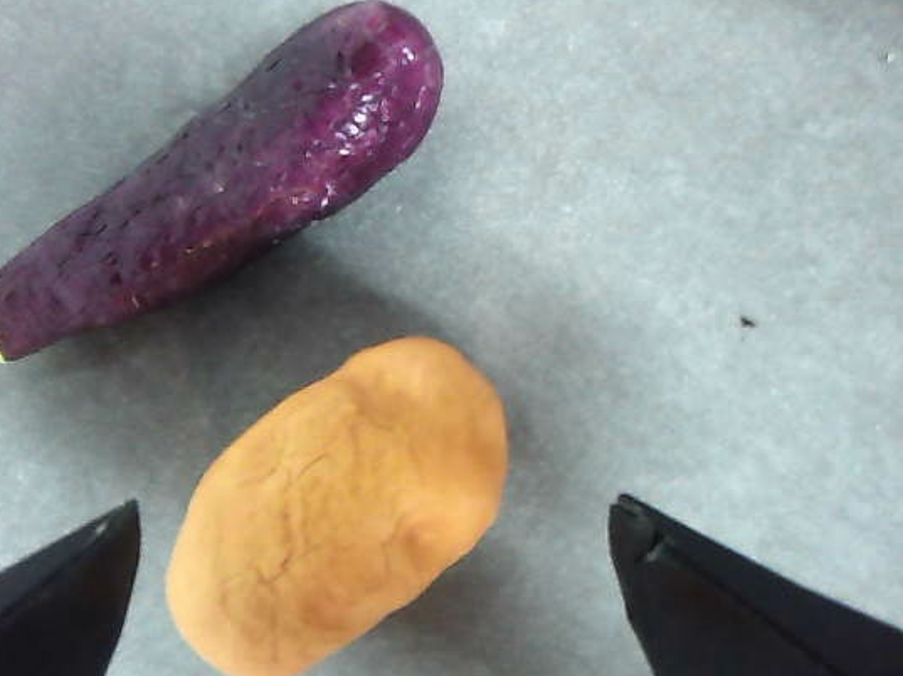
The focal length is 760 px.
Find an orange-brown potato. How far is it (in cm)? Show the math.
Location: (359, 490)
Opposite edges: (173, 618), (499, 397)
Span in pixels = √((499 - 173)² + (618 - 397)²) = 394 px
Real span ≈ 9.1 cm
Distance from the camera = focal length · real span / span in pixels = 760 · 9.1 / 394 = 17.6 cm
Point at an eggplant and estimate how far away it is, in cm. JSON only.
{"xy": [337, 106], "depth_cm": 18.9}
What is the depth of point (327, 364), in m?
0.225
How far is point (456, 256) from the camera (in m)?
0.217
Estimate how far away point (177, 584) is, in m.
0.175
